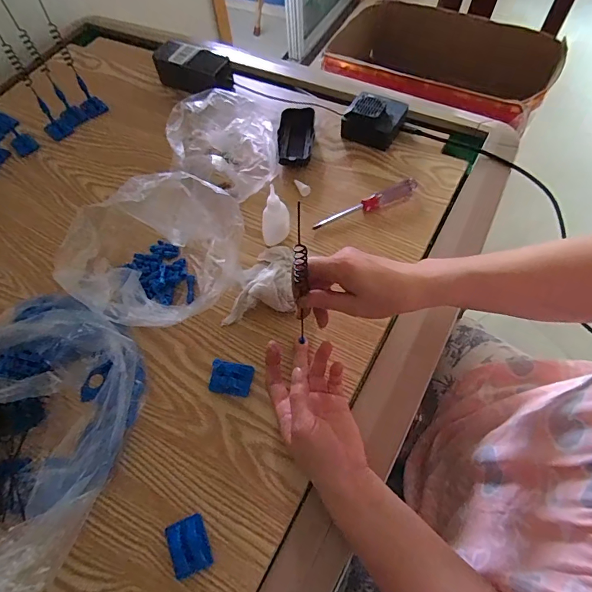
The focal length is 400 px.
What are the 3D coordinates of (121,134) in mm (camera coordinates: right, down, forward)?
(-289, -266, 657)

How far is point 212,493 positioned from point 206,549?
4.7cm

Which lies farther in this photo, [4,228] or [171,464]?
[4,228]

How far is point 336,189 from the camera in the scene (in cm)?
57.0

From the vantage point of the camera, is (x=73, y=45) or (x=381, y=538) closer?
(x=381, y=538)

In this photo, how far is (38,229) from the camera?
570mm

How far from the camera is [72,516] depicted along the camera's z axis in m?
0.319

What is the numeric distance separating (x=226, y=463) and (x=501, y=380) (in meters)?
0.379

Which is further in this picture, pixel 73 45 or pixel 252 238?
pixel 73 45

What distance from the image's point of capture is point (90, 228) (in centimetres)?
41.5

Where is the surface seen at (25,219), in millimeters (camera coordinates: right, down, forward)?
(-402, -114, 582)

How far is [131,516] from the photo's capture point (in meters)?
0.370

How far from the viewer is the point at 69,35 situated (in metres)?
0.808

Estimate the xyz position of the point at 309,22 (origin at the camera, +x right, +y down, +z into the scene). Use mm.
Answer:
(68, -1406, 2094)

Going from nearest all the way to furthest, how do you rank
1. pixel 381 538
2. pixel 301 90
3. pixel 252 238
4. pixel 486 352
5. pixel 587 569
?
pixel 587 569 < pixel 381 538 < pixel 252 238 < pixel 486 352 < pixel 301 90

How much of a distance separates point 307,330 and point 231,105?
1.174ft

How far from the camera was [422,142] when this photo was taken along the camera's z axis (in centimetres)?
60.3

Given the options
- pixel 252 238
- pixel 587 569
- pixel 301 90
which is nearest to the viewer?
pixel 587 569

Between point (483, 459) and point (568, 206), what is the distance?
236.5 centimetres

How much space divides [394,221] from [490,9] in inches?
50.00

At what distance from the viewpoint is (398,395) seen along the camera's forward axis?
0.606 meters

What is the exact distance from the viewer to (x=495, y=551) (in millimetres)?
350

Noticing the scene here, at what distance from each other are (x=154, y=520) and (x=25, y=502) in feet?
0.397
